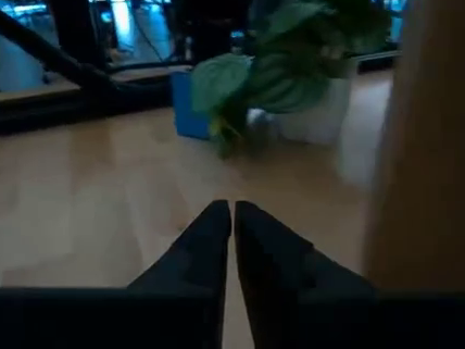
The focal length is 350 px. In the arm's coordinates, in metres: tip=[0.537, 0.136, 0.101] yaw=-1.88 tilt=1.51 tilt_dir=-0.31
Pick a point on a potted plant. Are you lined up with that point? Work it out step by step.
Potted plant: at (298, 77)
Where the gripper would land if lowered straight down: below the picture
Offset right in the picture ≈ 0.078 m
Offset up in the picture ≈ 0.213 m
Picture right, in the arm's axes = (cos(yaw), sin(yaw)) = (cos(-1.88), sin(-1.88)) = (-0.304, -0.953)
Picture up, in the arm's axes = (-sin(yaw), cos(yaw)) = (0.953, -0.304)
Move = offset right × picture right + offset up × picture up = 0.078 × (-0.304, -0.953) + 0.213 × (0.953, -0.304) = (0.179, -0.139) m
Target = tip + move = (0.537, 0.136) + (0.179, -0.139) = (0.716, -0.003) m
Distance to move = √(0.179² + (-0.139)²) = 0.227 m
Lined up (within 0.02 m)? 0.227 ≥ 0.02, so no
